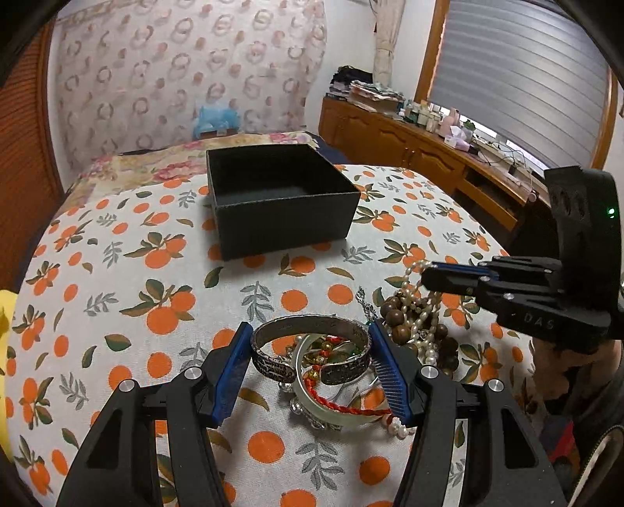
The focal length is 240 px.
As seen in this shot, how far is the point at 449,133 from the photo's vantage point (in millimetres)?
1125

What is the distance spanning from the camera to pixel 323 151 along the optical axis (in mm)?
1248

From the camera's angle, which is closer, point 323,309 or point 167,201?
point 323,309

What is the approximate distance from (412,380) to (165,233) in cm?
24.1

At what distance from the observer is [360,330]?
12.2 centimetres

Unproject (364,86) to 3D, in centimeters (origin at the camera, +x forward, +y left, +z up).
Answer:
(141.2, -39.5, 134.9)

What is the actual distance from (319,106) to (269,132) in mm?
568

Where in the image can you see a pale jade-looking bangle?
(314, 409)

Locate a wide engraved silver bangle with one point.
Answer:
[312, 325]

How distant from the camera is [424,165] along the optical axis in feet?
4.122

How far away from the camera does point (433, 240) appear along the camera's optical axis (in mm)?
281

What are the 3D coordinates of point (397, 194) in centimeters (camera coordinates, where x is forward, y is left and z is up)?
(35.2, -13.7, 11.3)

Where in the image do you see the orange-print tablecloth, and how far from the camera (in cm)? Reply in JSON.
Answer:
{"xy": [116, 242], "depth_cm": 19.1}

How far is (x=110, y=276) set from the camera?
16.3 centimetres

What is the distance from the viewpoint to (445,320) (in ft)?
0.640

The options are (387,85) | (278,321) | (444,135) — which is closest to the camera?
(278,321)

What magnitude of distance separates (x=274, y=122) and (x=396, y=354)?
2206mm

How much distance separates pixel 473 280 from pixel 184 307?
212 mm

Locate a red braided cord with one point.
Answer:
(342, 409)

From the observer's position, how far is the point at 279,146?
26.5 centimetres

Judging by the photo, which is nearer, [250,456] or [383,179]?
[250,456]

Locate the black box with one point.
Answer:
(281, 194)
